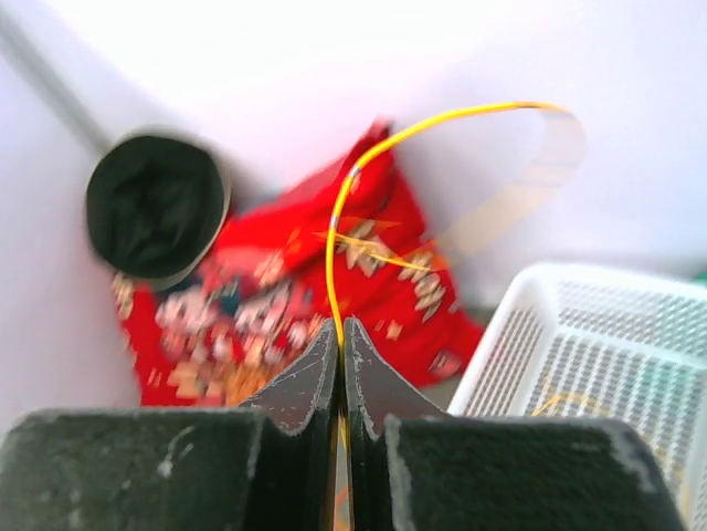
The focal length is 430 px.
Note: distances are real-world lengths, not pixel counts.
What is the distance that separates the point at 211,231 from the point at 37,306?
0.326 m

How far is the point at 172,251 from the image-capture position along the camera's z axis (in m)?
0.704

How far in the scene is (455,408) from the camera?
503 mm

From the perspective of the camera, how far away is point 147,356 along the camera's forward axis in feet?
2.495

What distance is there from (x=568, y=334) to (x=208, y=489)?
2.152 ft

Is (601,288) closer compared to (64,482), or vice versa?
(64,482)

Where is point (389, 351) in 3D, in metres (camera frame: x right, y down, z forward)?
(0.051, 0.116, 0.615)

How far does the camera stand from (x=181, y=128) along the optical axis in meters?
0.721

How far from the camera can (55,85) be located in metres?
0.723

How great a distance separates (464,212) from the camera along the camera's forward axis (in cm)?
64.5

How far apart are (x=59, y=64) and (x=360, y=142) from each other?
1.878 feet

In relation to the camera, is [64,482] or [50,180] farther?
[50,180]

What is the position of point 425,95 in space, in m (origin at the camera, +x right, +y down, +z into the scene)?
(0.089, -0.214, 0.532)

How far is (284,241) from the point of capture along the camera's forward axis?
58.9 centimetres

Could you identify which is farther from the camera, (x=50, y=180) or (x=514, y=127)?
(x=50, y=180)

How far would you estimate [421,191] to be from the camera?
0.643 m

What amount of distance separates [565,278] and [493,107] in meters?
0.235
